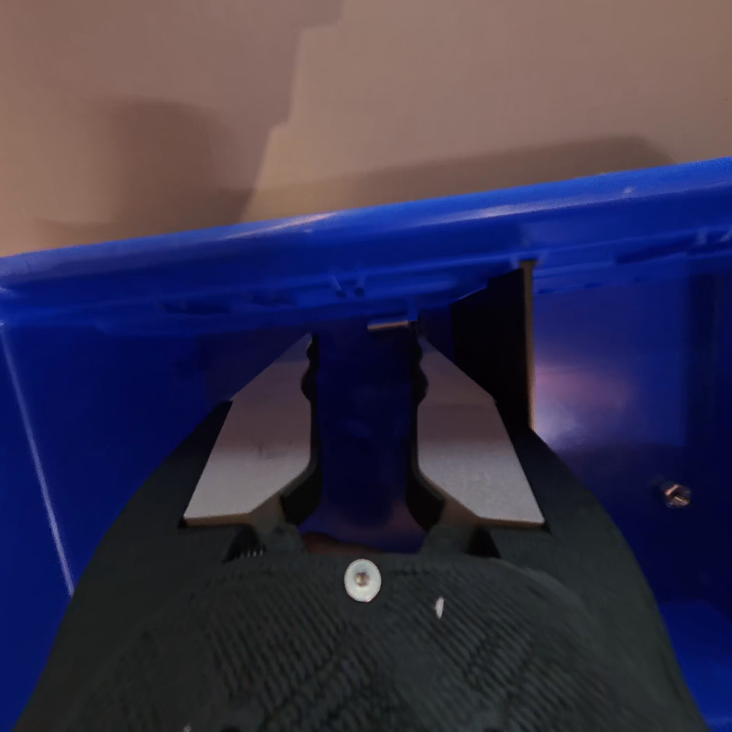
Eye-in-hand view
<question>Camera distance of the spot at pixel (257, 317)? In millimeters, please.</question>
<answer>126 millimeters</answer>
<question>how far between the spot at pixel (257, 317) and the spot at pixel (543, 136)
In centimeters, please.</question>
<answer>15.6 centimeters</answer>
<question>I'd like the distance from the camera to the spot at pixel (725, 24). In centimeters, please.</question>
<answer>13.7 centimeters</answer>
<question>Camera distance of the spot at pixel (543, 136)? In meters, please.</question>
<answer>0.144 meters</answer>
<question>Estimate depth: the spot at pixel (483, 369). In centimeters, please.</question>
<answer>11.6 centimeters</answer>
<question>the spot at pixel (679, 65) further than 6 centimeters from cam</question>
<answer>yes</answer>
